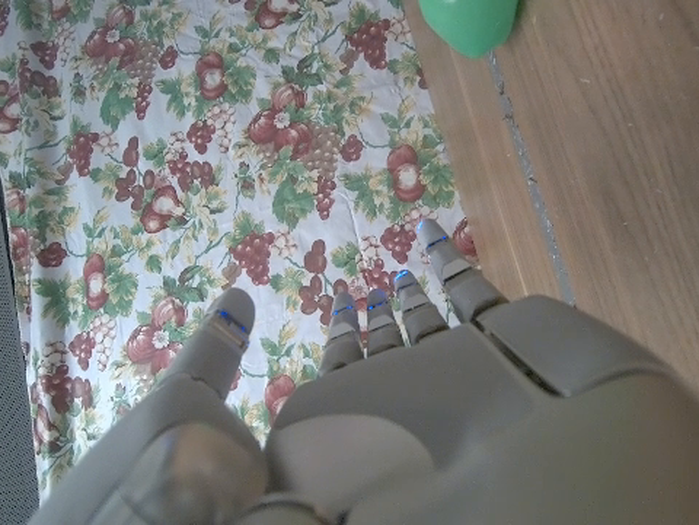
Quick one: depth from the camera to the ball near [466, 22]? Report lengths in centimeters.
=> approximately 22.3 cm
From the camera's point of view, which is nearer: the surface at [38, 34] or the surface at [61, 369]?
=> the surface at [61, 369]
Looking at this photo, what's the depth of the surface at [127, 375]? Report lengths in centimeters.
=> approximately 59.7 cm
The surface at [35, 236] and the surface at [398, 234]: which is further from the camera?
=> the surface at [35, 236]
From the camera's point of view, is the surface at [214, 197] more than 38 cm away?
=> yes
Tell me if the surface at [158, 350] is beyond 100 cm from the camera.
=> no
